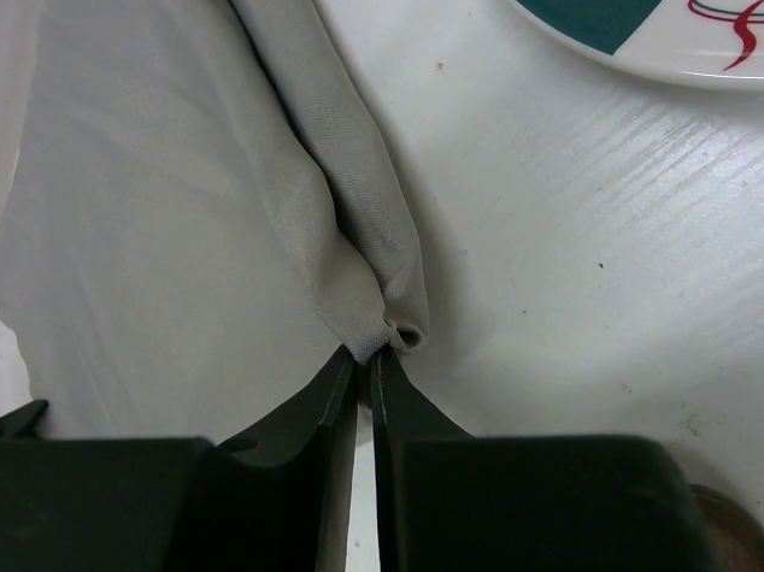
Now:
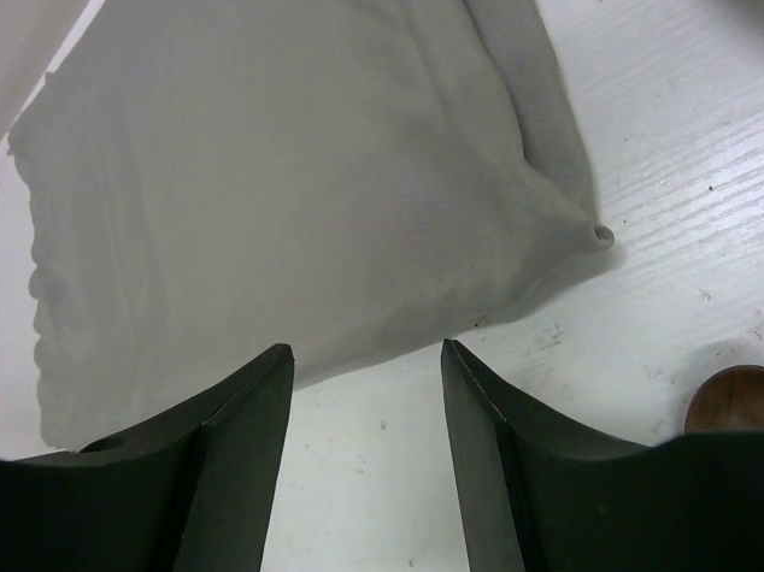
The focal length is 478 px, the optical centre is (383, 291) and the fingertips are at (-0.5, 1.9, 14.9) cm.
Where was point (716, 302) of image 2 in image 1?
[638, 395]
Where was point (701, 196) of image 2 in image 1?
[594, 275]
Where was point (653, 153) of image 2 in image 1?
[534, 231]
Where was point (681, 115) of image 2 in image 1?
[551, 184]
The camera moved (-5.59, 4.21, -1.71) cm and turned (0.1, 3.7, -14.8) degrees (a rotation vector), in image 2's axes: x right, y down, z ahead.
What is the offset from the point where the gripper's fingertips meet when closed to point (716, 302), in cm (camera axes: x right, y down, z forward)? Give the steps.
Match in image 1: (638, 395)
Lens distortion: small
Without the rotation = (638, 395) rotated by (-0.1, -3.7, 14.8) degrees = (566, 449)
Shift in x = 566 - 716 = -150 px
Pixels from centre = 566 - 383 = 183 px
Depth = (focal length * move right - pixels from centre * move ahead) / shift = (478 * (-5.59) - 183 * (-1.71)) / (-150) = (-2672.02 - (-312.93)) / (-150) = -2359.09 / (-150) = 15.7 cm
Right of the camera ≈ 11.1 cm
Down from the camera ≈ 0.4 cm
From the fingertips = (right, down, depth) - fingertips = (11.1, 0.4, 15.7) - (-0.5, 1.9, 14.9) = (11.6, -1.5, 0.8) cm
Between the fingers? no
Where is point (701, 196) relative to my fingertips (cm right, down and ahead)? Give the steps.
Match in image 1: (594, 275)
Lens distortion: small
Without the rotation = (594, 275) rotated by (-0.1, -3.7, 14.8) degrees = (555, 325)
Shift in x = 555 - 701 = -146 px
Pixels from centre = 555 - 383 = 172 px
Depth = (focal length * move right - pixels from centre * move ahead) / shift = (478 * (-5.59) - 172 * (-1.71)) / (-146) = (-2672.02 - (-294.12)) / (-146) = -2377.9 / (-146) = 16.3 cm
Right of the camera ≈ 11.0 cm
Down from the camera ≈ -3.3 cm
From the fingertips = (right, down, depth) - fingertips = (11.0, -3.3, 16.3) - (-0.5, 1.9, 14.9) = (11.5, -5.2, 1.4) cm
Between the fingers? no
